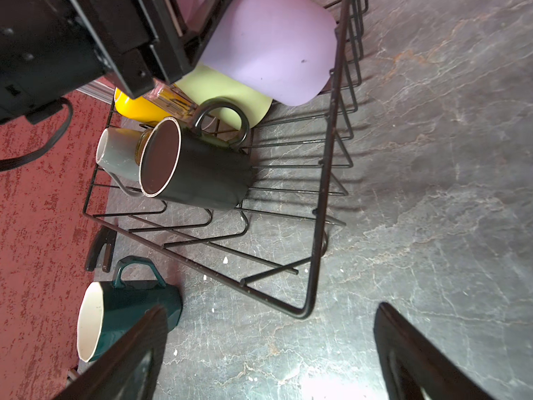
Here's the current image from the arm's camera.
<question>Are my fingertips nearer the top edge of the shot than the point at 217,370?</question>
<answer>Yes.</answer>
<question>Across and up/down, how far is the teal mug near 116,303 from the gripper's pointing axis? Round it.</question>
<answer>Shift 0.19m left and 0.17m down.</answer>
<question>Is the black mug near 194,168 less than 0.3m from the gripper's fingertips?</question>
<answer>Yes</answer>
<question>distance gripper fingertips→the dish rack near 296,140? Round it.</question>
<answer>0.22m in a straight line.</answer>
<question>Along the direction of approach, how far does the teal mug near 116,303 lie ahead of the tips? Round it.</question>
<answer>0.14m or so.</answer>
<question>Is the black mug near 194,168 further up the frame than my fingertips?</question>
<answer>Yes.</answer>
